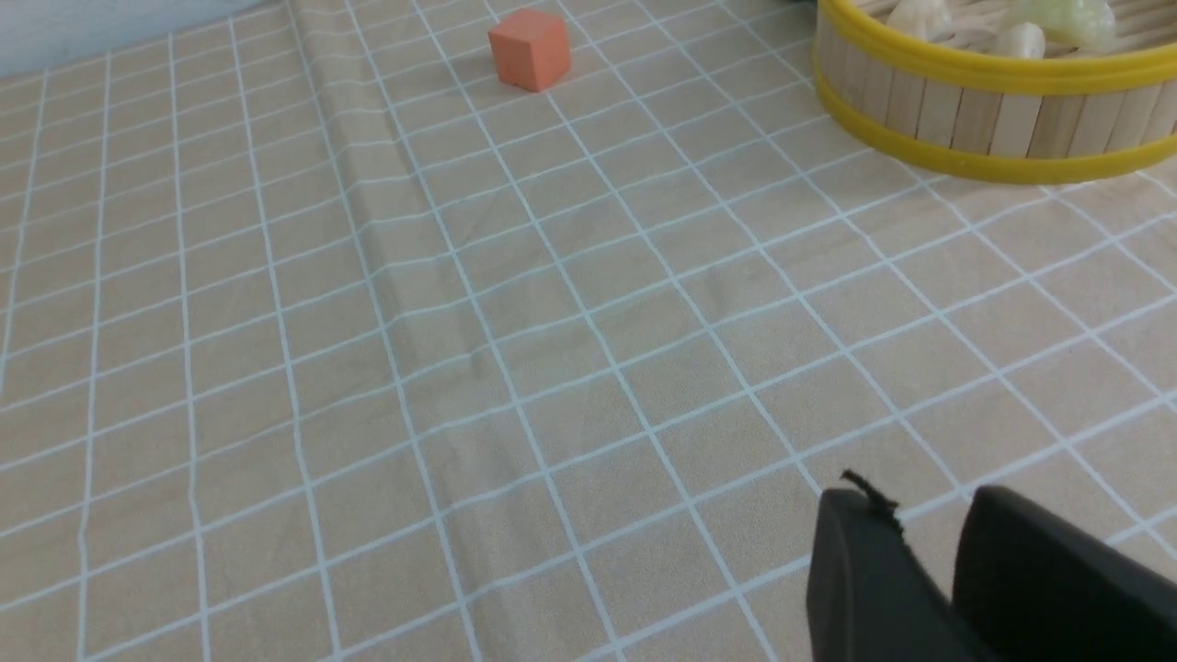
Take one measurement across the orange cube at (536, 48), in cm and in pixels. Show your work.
True span ≈ 5.1 cm
Edge pixels: (493, 57), (568, 42)
Span in the image = √((568 - 493)² + (57 - 42)²) = 76 px
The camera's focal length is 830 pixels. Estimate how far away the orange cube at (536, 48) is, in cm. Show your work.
Depth = focal length · true span / span in the image = 830 · 5.1 / 76 = 55.7 cm
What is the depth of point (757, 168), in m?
0.46
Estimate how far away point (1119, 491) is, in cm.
31.1
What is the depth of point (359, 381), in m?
0.40
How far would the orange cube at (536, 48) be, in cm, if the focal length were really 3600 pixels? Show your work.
Depth = focal length · true span / span in the image = 3600 · 5.1 / 76 = 241.6 cm
